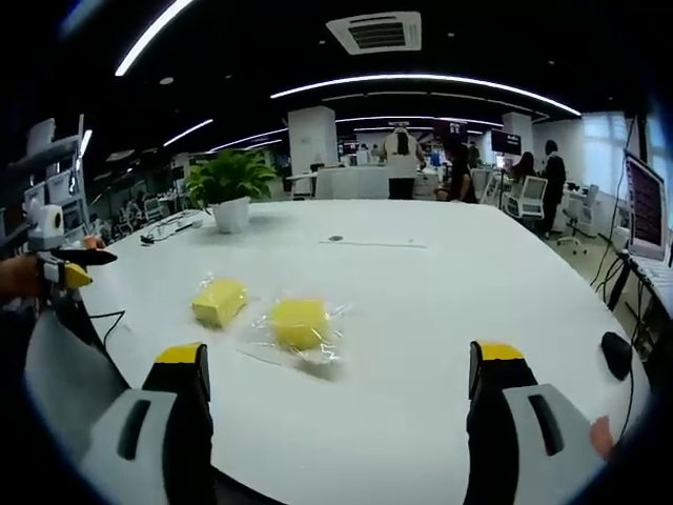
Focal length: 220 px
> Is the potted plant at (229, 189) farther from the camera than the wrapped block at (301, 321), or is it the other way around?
the potted plant
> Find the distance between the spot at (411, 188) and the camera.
2.599 metres
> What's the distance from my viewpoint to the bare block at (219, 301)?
0.306 metres
